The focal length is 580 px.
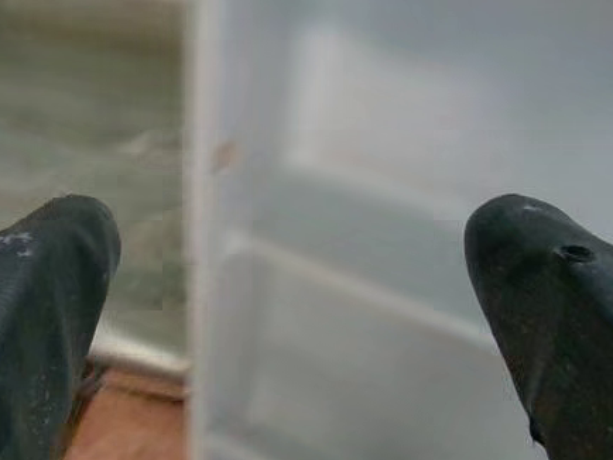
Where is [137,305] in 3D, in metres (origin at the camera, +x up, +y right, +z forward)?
(-0.093, -0.209, 0.696)

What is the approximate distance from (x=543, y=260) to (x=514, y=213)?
17 millimetres

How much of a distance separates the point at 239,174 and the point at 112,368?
1.554 feet

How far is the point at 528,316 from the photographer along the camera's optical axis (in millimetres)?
87

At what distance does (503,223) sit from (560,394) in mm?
28

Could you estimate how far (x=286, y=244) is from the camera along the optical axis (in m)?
0.327

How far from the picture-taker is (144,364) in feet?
2.181

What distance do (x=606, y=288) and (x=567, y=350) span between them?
11 millimetres

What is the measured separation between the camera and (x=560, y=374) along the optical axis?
0.080 meters

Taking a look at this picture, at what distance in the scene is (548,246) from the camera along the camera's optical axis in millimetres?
82

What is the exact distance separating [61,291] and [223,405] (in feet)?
1.289

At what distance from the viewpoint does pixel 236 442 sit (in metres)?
0.464

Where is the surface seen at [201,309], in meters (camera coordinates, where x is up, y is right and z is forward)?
(-0.050, -0.067, 0.361)

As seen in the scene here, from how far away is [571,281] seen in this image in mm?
75

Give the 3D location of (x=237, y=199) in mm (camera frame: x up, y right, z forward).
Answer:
(17, -39, 316)

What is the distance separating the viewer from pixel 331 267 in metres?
0.316

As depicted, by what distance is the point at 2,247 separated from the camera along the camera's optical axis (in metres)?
0.069
